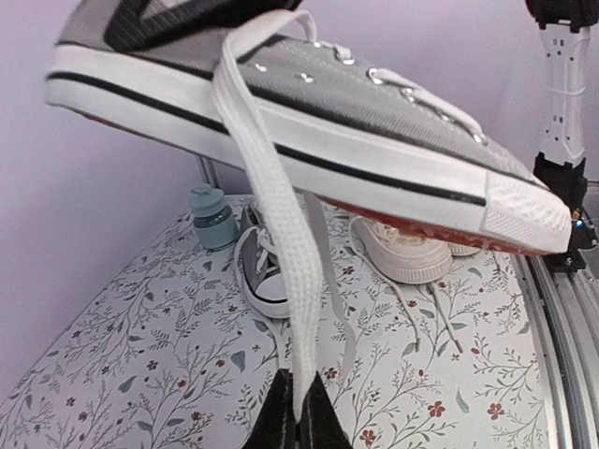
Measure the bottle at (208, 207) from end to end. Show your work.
Real size ≈ 12.5 cm
Opposite edges: (201, 185), (223, 248)
Apparent size = √((223 − 201)² + (248 − 185)²) = 67 px
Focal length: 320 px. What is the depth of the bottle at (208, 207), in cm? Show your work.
Depth = focal length × real size ÷ apparent size = 320 × 12.5 ÷ 67 = 59.7 cm
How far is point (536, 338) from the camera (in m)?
0.289
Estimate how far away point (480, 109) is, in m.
0.564
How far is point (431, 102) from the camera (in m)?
0.114
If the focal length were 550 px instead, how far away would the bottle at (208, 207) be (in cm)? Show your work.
Depth = focal length × real size ÷ apparent size = 550 × 12.5 ÷ 67 = 102.6 cm
